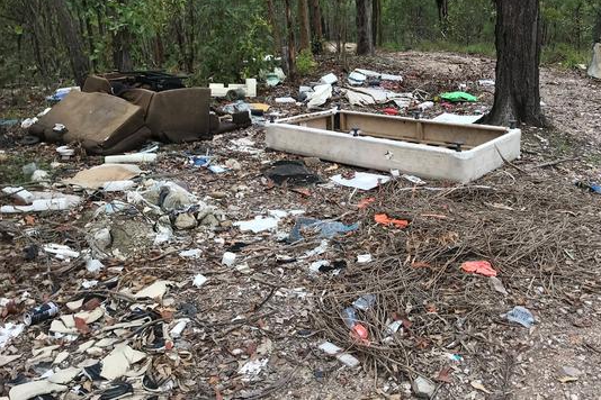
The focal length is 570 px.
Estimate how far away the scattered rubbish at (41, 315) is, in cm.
311.1
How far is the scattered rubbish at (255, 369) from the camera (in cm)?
272.5
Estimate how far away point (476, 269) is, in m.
3.523
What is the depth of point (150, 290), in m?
3.354
